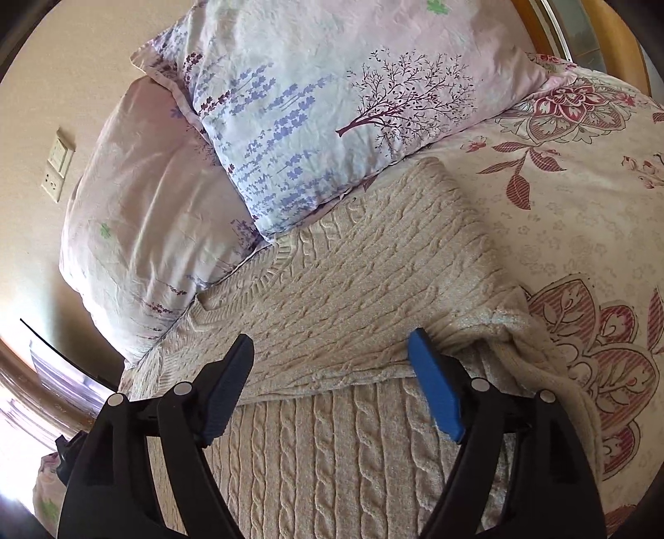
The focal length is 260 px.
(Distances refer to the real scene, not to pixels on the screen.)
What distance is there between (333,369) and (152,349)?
19.20 inches

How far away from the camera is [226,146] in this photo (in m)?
0.246

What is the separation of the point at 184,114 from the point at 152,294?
267 mm

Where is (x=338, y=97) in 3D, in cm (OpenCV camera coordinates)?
(0.6, -15.4, 19.2)

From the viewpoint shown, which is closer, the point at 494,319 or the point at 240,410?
the point at 494,319

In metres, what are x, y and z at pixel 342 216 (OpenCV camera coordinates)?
(0.010, -0.048, 0.231)

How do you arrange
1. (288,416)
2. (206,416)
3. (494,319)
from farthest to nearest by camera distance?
(288,416) → (494,319) → (206,416)

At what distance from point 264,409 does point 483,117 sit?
0.317 meters

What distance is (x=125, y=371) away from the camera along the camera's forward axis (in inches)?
19.54

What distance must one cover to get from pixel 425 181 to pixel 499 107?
0.463ft

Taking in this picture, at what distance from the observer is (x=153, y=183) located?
0.264 meters

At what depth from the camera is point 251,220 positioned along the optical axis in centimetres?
31.7

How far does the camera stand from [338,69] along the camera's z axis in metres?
0.179

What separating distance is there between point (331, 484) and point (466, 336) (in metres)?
0.096

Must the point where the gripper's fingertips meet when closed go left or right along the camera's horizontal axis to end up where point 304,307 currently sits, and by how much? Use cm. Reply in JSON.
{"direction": "left", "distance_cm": 2.2}

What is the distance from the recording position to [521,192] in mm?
129

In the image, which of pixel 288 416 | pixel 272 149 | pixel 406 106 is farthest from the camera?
pixel 272 149

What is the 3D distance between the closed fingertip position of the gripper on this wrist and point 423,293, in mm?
53

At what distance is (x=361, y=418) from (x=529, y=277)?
0.110 meters

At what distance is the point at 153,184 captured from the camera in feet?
0.867

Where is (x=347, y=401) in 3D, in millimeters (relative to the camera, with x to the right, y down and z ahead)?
(8, 70, 122)

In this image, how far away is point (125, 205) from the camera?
0.846ft

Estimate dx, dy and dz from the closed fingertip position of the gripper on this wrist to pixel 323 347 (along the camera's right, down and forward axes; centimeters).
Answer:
(-0.6, 1.2, 2.4)

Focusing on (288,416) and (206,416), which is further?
(288,416)

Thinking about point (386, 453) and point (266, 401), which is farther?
point (266, 401)

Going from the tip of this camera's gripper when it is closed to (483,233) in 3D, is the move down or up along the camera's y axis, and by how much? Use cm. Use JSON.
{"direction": "up", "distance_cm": 5.5}

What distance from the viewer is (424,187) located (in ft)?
0.529
